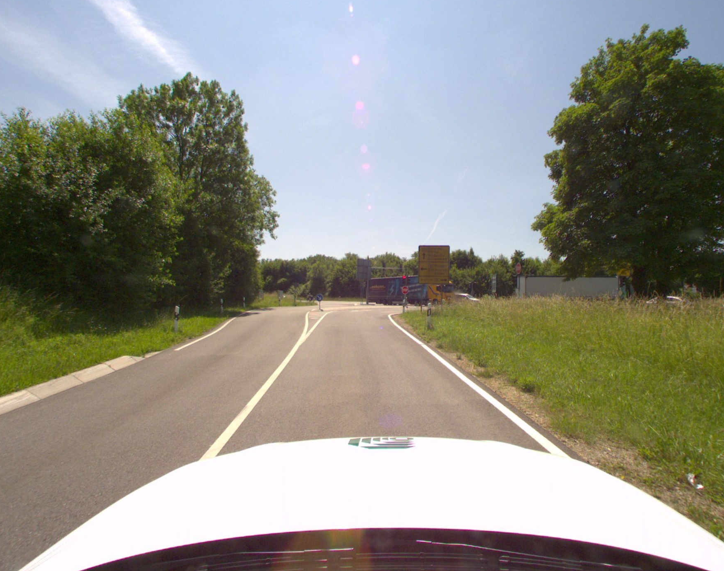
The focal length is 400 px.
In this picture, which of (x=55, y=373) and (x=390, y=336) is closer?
(x=55, y=373)

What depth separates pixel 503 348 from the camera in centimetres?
1012

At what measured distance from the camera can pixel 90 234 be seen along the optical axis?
45.5 feet

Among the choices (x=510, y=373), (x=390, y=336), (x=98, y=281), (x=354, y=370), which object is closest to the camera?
(x=510, y=373)

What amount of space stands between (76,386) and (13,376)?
0.84m

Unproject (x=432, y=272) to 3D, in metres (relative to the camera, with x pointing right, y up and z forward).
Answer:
(4.62, 0.81, 25.81)

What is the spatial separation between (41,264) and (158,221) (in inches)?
184

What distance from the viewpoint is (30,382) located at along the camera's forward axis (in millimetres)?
6331

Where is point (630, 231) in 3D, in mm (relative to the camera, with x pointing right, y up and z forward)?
(11374, 2255, 16554)

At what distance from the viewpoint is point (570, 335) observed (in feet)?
31.5

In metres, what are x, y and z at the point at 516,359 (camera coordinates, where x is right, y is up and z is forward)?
(3.06, -1.45, 7.80)

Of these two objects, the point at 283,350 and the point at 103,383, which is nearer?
the point at 103,383

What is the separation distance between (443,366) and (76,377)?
6.46 metres

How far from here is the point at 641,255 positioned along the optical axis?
1623cm

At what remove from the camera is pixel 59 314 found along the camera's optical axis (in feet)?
41.9

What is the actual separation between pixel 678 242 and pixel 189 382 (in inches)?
753

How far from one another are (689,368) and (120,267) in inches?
677

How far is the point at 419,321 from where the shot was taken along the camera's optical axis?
56.1 feet

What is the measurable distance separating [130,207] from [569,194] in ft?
64.7

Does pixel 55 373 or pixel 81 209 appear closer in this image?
pixel 55 373

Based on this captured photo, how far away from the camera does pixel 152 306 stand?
22.0 metres

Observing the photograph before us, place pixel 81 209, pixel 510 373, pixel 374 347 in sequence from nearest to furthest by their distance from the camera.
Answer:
pixel 510 373 < pixel 374 347 < pixel 81 209

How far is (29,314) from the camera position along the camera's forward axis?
460 inches
